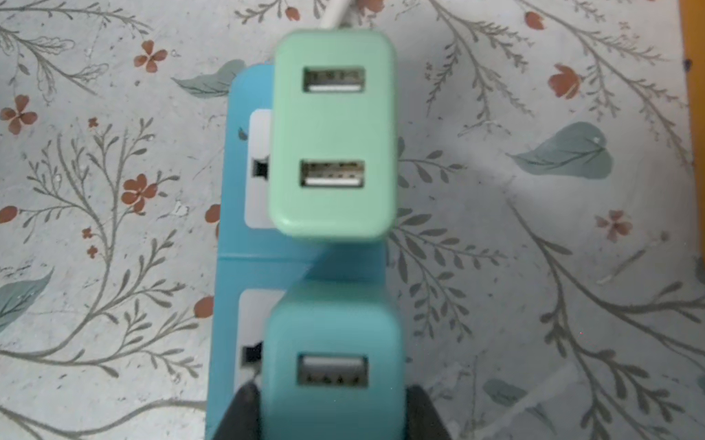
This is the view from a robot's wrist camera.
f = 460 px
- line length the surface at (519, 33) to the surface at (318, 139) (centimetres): 11.6
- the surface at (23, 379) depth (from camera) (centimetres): 16.4
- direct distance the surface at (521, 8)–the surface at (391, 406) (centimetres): 14.6
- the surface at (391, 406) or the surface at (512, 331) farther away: surface at (512, 331)
